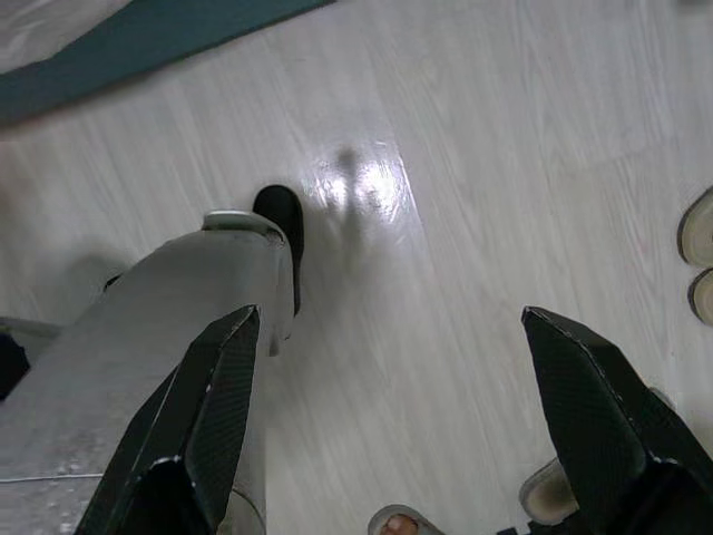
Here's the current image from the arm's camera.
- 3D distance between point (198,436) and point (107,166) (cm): 63
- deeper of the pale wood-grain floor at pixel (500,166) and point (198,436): pale wood-grain floor at pixel (500,166)
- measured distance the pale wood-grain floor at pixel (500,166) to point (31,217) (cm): 65
